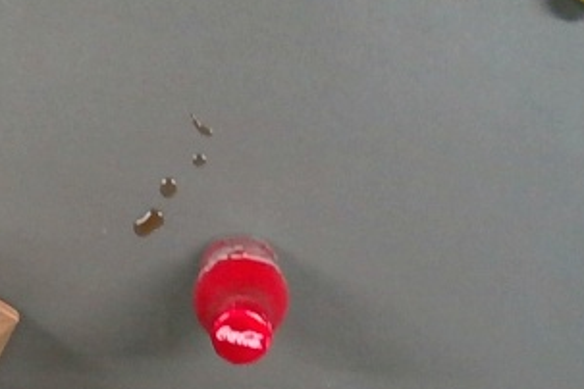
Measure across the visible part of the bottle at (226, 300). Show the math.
Actual size: about 5.0 cm
Edges: (193, 300), (288, 300)
Apparent size = 288 - 193 = 95 px
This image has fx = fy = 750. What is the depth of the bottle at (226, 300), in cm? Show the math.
Depth = focal length * actual size / apparent size = 750 * 5.0 / 95 = 39.5 cm
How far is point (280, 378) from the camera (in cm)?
53.0
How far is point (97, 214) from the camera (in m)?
0.510
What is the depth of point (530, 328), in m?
0.516
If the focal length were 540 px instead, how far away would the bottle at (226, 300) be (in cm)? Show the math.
Depth = focal length * actual size / apparent size = 540 * 5.0 / 95 = 28.4 cm
